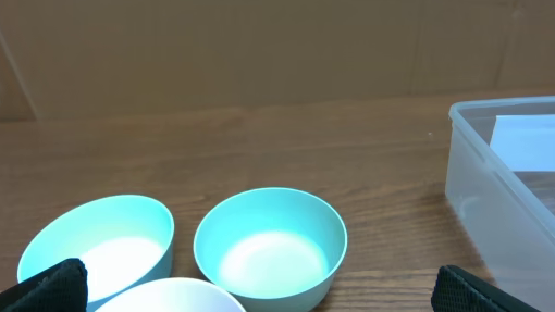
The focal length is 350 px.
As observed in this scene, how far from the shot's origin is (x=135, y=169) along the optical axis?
46.0 centimetres

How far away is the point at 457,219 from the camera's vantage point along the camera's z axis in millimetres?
349

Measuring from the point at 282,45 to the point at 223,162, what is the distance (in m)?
0.223

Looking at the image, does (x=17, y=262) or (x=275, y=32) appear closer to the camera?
(x=17, y=262)

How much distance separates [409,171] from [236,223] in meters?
0.221

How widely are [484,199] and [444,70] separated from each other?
0.364 meters

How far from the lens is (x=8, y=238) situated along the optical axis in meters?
0.357

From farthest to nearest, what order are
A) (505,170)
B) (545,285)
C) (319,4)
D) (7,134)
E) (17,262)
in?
(7,134), (319,4), (17,262), (505,170), (545,285)

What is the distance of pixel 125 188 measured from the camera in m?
0.424

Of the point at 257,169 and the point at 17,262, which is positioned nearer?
the point at 17,262

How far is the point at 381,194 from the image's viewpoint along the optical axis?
38.8cm

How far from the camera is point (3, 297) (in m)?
0.068

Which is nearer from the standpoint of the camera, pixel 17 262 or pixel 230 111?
pixel 17 262

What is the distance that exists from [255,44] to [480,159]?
38.2 centimetres

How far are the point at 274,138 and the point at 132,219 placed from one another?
0.238 meters

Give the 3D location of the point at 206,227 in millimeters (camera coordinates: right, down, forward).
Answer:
(-60, 60, 295)

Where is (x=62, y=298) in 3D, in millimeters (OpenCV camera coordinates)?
(-51, 34, 82)

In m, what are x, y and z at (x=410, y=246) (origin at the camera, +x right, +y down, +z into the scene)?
(0.120, 0.081, 0.324)

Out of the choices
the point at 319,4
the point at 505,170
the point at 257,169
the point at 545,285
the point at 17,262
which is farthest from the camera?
the point at 319,4

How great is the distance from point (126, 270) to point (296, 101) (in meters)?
0.396

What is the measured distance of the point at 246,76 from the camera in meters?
0.586

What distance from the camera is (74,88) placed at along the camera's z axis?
1.931 feet

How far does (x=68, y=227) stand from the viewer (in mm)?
311
